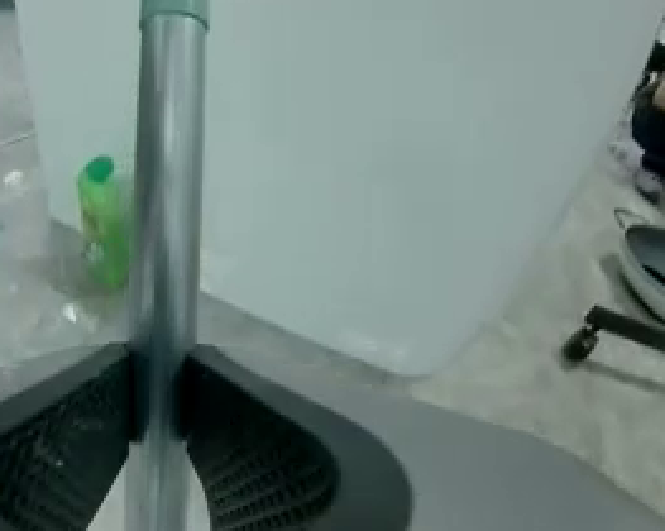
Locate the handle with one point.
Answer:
(170, 44)

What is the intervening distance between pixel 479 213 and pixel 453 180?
45mm

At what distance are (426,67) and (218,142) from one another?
0.727 feet

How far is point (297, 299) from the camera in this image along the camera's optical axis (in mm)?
523

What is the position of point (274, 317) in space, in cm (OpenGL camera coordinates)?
(-7.9, -7.5, -55.6)

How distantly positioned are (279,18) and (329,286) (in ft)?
1.03

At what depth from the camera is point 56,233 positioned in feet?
1.80

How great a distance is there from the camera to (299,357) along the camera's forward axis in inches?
22.12

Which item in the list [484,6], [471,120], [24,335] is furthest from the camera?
[24,335]

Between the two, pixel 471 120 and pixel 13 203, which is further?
pixel 13 203

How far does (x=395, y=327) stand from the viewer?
52.0cm

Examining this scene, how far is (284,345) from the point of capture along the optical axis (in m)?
0.56

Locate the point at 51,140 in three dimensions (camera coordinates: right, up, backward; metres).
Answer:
(-0.400, 0.174, -0.430)

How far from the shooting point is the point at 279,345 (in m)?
0.56

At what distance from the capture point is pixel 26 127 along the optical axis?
2.345ft

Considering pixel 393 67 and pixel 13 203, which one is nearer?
pixel 393 67

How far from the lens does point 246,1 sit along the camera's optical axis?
28.6cm

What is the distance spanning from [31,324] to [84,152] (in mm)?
268
